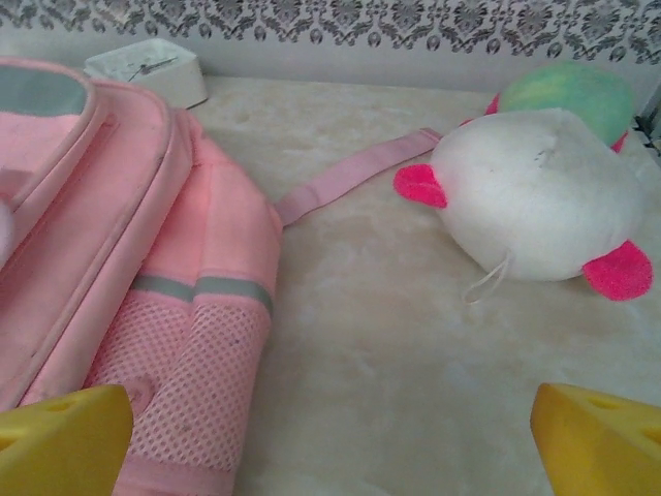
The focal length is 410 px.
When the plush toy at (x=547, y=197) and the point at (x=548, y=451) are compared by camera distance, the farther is the plush toy at (x=547, y=197).
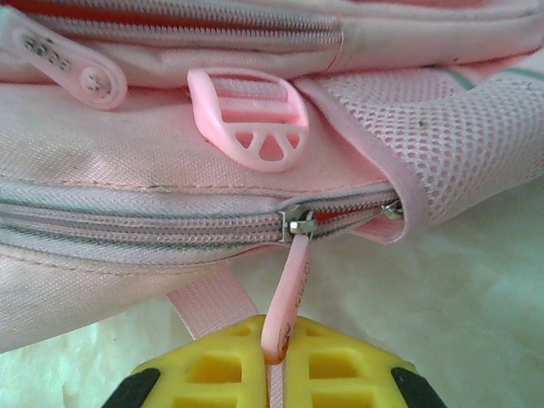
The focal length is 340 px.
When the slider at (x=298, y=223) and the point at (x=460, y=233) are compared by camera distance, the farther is the point at (x=460, y=233).
